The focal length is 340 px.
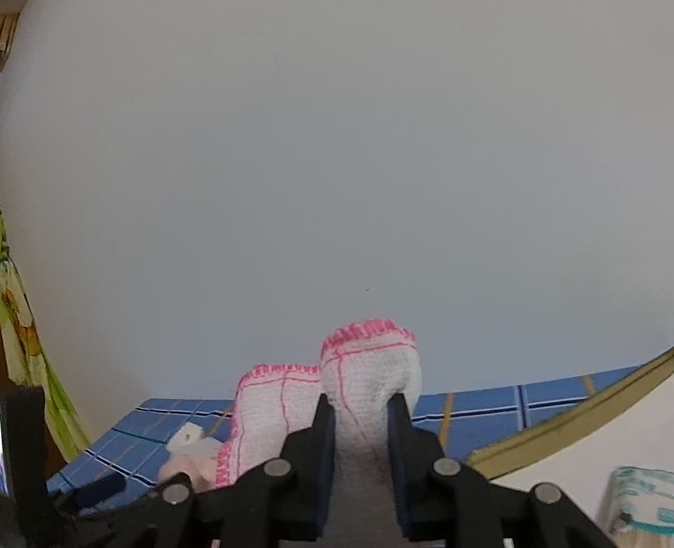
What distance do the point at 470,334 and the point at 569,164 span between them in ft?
0.64

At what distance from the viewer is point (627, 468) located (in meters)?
0.13

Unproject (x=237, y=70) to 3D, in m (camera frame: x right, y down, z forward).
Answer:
(-0.118, -0.239, 0.320)

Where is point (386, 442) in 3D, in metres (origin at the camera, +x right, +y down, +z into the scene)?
(0.017, 0.058, 0.104)

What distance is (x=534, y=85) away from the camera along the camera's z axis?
223 millimetres

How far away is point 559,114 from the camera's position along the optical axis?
0.22 m

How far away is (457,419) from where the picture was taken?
28.0 centimetres

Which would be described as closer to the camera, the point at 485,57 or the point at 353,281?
the point at 485,57

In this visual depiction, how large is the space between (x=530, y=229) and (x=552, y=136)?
0.09 meters

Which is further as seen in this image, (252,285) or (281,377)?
(252,285)

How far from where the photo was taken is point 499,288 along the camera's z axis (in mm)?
287

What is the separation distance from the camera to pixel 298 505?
2.54 inches

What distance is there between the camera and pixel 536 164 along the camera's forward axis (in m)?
0.25

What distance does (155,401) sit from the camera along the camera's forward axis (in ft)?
1.77

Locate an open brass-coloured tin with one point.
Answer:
(575,422)

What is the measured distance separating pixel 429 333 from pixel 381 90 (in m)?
0.24

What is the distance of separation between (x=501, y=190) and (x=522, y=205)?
0.02 meters

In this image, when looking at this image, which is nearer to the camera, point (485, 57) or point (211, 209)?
point (485, 57)
